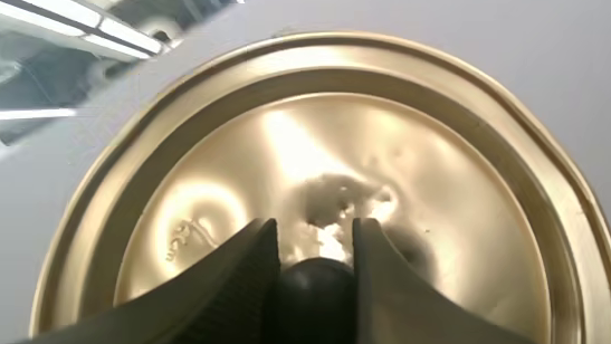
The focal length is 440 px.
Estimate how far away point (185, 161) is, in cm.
14.7
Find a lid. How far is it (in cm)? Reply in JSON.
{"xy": [311, 131], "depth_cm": 14.7}
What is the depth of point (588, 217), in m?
0.12
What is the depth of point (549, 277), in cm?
13.0
